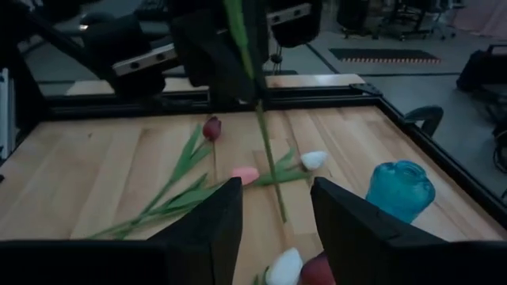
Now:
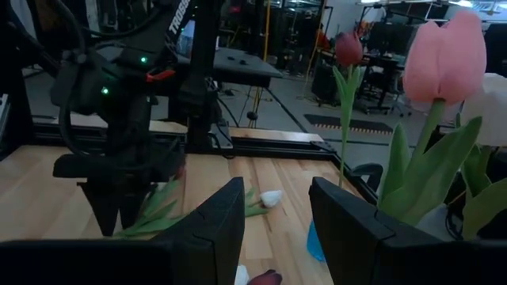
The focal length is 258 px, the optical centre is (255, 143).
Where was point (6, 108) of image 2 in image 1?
[10, 84]
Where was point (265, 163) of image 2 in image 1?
[301, 116]
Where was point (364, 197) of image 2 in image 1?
[420, 148]
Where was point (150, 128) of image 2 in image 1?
[167, 88]
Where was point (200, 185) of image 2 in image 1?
[231, 150]
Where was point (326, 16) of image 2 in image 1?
out of view
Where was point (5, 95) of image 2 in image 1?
[6, 69]
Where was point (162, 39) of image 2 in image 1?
moved
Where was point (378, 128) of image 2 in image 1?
[415, 57]
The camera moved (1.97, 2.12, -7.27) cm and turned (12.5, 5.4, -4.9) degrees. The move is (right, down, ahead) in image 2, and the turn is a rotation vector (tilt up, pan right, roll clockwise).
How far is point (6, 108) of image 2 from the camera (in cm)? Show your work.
Same point in image 1: (10, 84)
Lens distortion: small
Without the rotation = (10, 84) rotated by (-12.5, -5.4, 4.9) degrees = (-26, 115)
Parallax in x = -26 − 6 = -32 px
Pixels from centre = -26 − 255 = -281 px
Depth = (focal length × move right − pixels from centre × move ahead) / parallax = (258 × 1.97 − (-281) × (-7.27)) / (-32) = (508.26 − 2042.87) / (-32) = -1534.61 / (-32) = 48.0 cm
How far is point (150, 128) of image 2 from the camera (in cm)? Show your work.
Same point in image 1: (167, 88)
Lens distortion: small
Without the rotation = (167, 88) rotated by (-12.5, -5.4, 4.9) degrees = (144, 136)
Parallax in y = 136 − 128 = 8 px, too small to triangulate
Depth ≈ 67.4 cm
